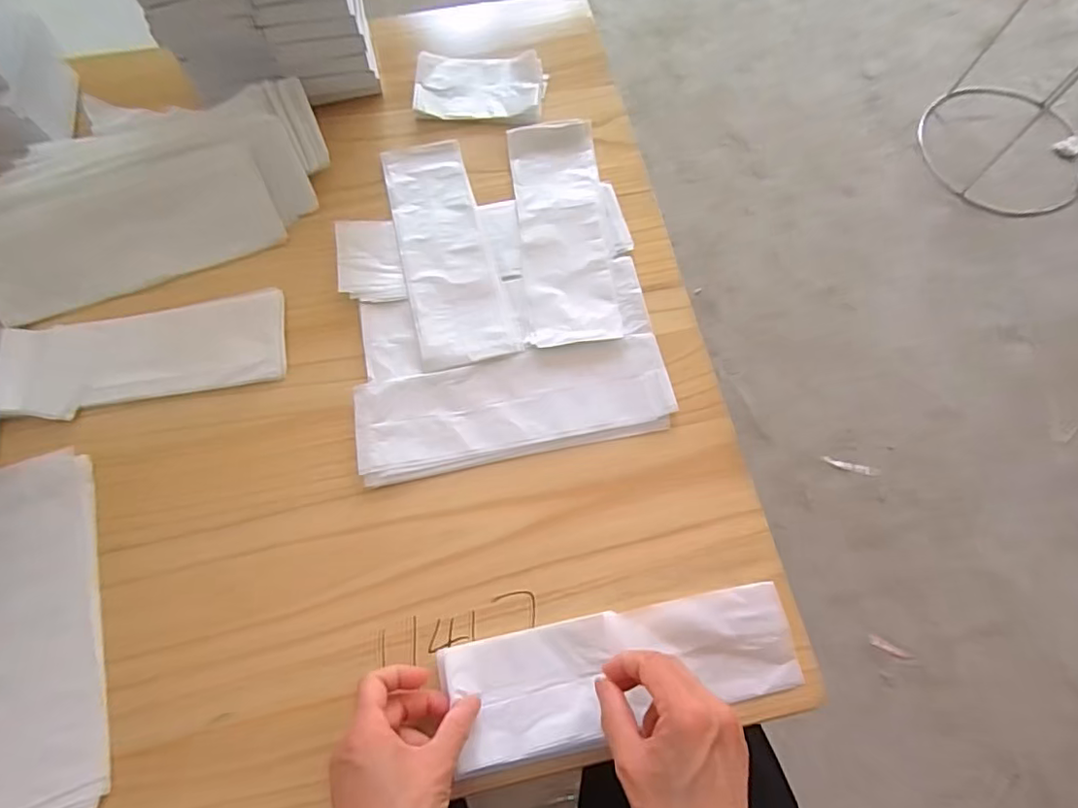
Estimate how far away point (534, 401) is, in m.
0.47
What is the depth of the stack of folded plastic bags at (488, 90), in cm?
58.8
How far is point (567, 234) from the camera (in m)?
0.53
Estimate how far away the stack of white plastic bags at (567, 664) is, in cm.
40.2
